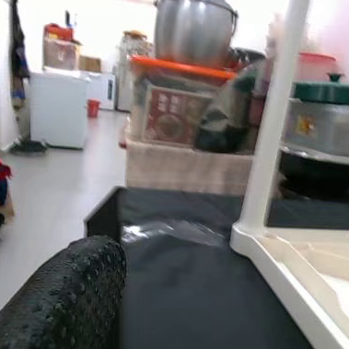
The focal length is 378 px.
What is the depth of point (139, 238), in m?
0.515
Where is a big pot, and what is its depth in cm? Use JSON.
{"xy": [194, 32], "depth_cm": 109.5}
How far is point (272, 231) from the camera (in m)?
0.541
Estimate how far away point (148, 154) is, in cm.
112.0
